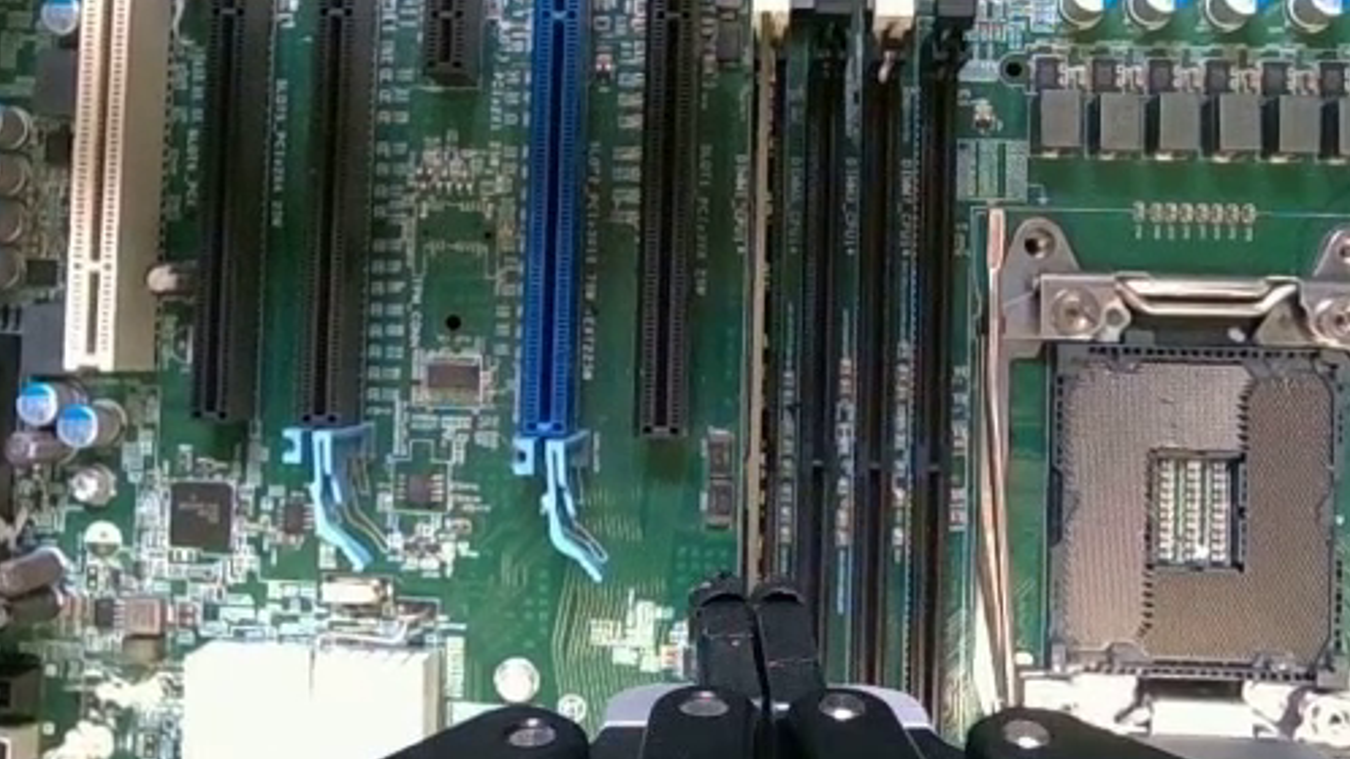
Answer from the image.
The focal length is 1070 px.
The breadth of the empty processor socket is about 0.05 meters.
